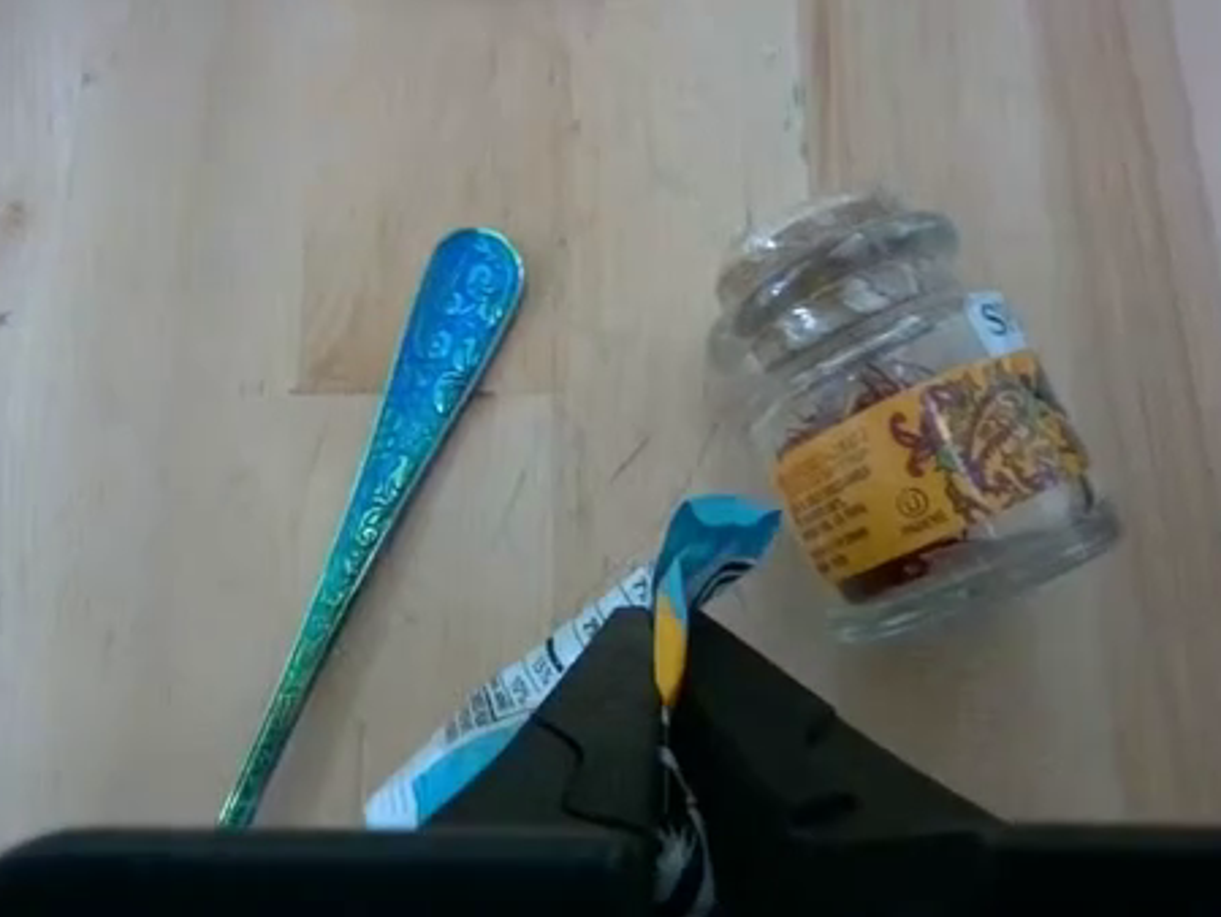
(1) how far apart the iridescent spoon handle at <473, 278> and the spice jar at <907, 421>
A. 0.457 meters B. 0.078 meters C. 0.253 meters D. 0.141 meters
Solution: B. 0.078 meters
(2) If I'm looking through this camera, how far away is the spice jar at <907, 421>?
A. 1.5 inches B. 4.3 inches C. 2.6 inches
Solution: B. 4.3 inches
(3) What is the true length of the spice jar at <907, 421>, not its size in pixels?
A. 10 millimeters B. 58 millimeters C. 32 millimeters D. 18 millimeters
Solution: B. 58 millimeters
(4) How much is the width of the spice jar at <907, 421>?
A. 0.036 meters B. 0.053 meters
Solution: A. 0.036 meters
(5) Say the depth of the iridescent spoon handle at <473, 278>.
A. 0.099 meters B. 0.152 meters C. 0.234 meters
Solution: B. 0.152 meters
